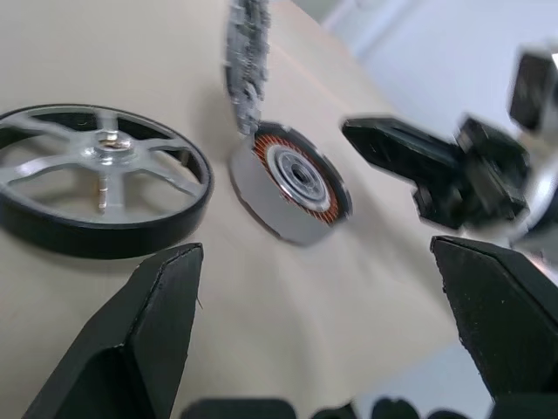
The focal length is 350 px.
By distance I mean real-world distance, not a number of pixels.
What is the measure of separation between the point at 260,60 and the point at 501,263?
178 millimetres

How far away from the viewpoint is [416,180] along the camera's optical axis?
0.209 m

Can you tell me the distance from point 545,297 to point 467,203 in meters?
0.133

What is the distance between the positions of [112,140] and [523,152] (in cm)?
20.8

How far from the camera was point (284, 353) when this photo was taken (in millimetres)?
161

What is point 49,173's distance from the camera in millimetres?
128

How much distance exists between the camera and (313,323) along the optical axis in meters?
0.188

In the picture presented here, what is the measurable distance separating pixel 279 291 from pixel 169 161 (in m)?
0.089

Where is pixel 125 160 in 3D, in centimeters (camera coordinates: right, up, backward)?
(-6.2, 2.1, -13.6)

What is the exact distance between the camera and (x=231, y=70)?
0.551 ft

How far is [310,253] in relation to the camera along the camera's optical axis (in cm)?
23.3

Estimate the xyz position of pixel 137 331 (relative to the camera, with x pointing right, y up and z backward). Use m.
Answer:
(-0.026, -0.021, -0.061)

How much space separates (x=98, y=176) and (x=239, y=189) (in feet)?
0.294

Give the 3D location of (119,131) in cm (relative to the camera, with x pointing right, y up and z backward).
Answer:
(-7.0, 3.6, -14.8)

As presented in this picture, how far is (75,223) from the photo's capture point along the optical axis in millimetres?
108

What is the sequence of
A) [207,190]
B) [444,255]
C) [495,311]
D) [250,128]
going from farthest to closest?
[250,128] > [207,190] > [444,255] > [495,311]

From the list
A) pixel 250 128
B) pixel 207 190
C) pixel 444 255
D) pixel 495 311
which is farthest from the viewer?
pixel 250 128

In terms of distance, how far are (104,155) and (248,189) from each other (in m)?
0.089

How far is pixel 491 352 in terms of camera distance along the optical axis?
7.6 centimetres

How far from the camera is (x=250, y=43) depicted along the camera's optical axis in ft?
0.620

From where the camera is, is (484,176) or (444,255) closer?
(444,255)

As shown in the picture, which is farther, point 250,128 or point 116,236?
point 250,128

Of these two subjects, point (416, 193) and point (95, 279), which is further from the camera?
point (416, 193)
